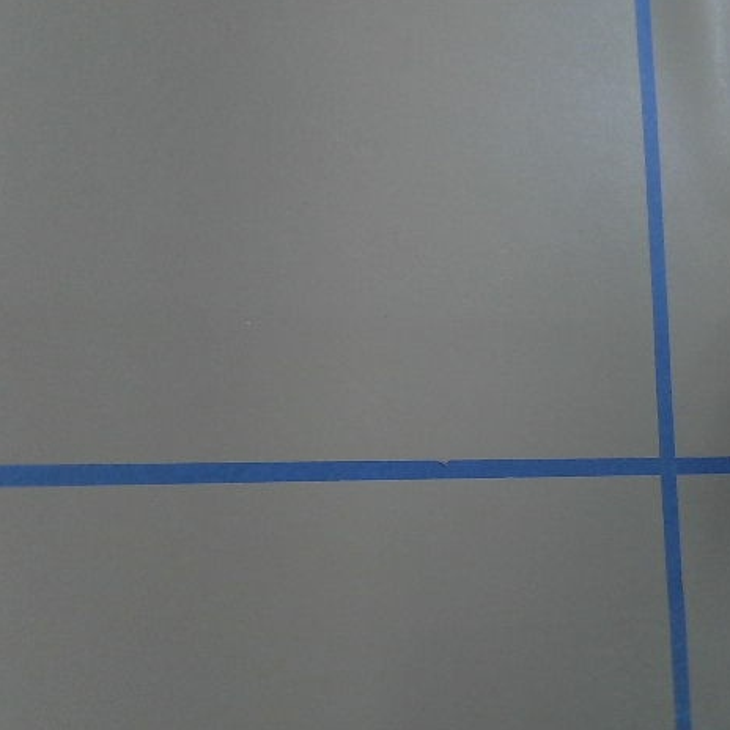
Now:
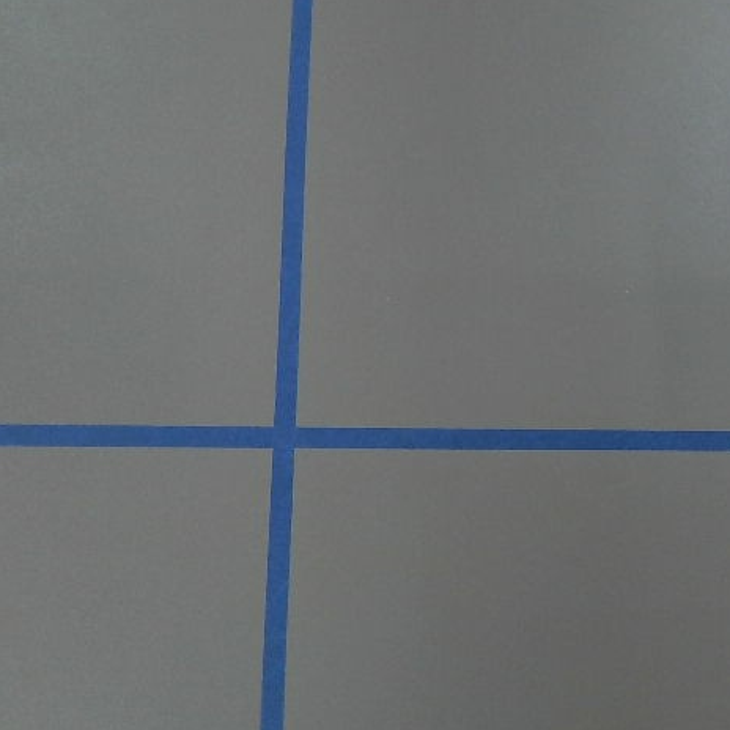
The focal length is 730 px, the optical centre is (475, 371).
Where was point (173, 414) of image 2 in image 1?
out of view
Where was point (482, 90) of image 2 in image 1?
[99, 110]
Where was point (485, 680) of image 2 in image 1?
[74, 723]
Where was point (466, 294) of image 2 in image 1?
[70, 324]
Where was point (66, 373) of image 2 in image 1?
out of view
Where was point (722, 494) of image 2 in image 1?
[339, 523]
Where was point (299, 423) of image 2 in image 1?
out of view
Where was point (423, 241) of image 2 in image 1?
[23, 267]
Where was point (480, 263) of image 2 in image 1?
[88, 291]
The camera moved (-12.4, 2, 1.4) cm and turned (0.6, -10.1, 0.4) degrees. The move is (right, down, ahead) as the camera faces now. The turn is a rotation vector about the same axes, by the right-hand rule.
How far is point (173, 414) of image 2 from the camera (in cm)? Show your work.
In image 1: out of view, so can't triangulate
Depth by eye ≈ 34.0 cm
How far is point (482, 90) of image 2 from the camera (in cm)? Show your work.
In image 1: (99, 110)
Lens distortion: small
With the camera's turn undone = (99, 110) rotated by (-0.6, 10.1, -0.4) degrees = (249, 138)
Disparity in x = 249 - 482 = -233 px
Pixels from centre = 249 - 475 = -226 px
Depth = (focal length · move right - pixels from centre · move ahead) / disparity = (730 · (-12.4) - (-226) · 1.4) / (-233) = (-9052 - (-316.4)) / (-233) = -8735.6 / (-233) = 37.5 cm
